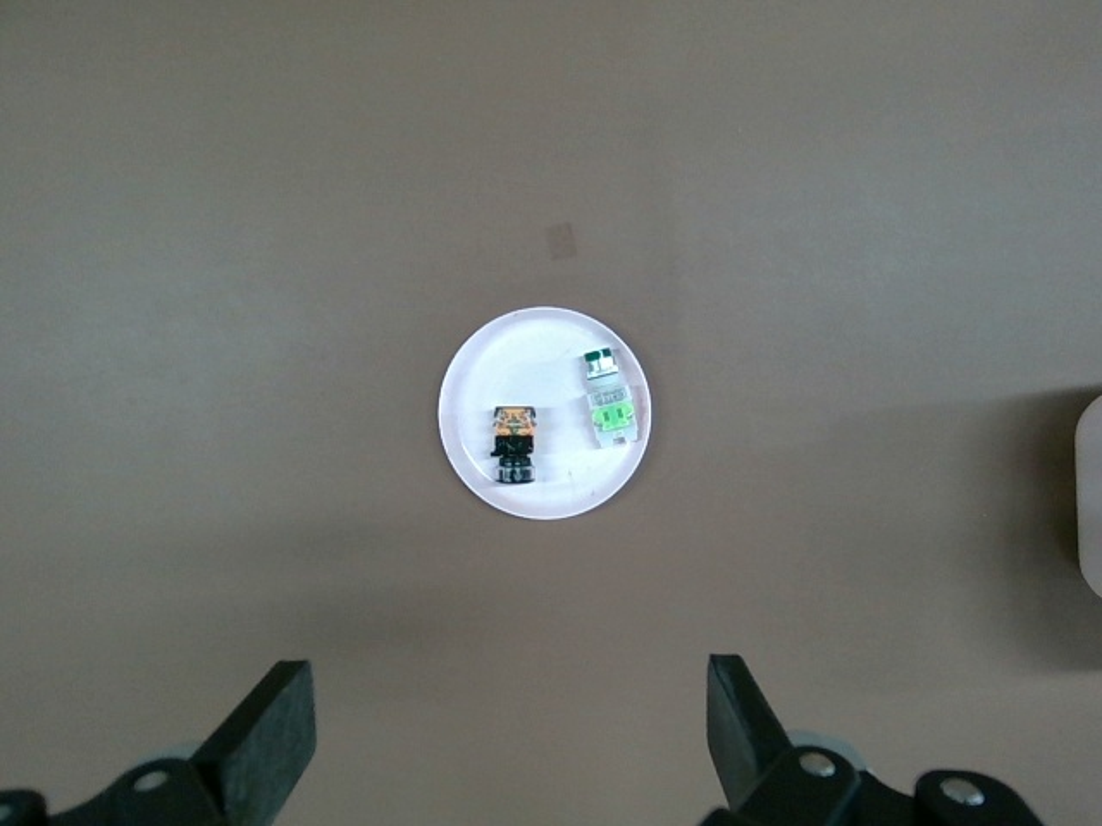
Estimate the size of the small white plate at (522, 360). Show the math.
Physical size ≈ 18.5 cm
Edge pixels: (450, 460), (639, 366)
Apparent size = √((639 - 450)² + (460 - 366)²) = 211 px
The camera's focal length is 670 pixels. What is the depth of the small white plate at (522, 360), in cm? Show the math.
Depth = focal length × physical size / apparent size = 670 × 18.5 / 211 = 58.7 cm
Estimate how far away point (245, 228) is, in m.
0.592
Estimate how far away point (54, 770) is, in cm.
62.7
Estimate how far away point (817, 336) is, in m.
0.583
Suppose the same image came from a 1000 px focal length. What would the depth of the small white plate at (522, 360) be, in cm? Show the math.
Depth = focal length × physical size / apparent size = 1000 × 18.5 / 211 = 87.7 cm
